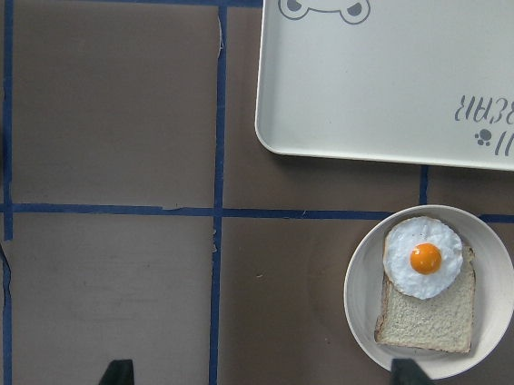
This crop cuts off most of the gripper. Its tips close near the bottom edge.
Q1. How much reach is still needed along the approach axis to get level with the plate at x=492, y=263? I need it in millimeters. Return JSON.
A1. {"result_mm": 318}

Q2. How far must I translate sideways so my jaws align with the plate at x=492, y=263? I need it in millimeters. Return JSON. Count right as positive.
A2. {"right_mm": 288}

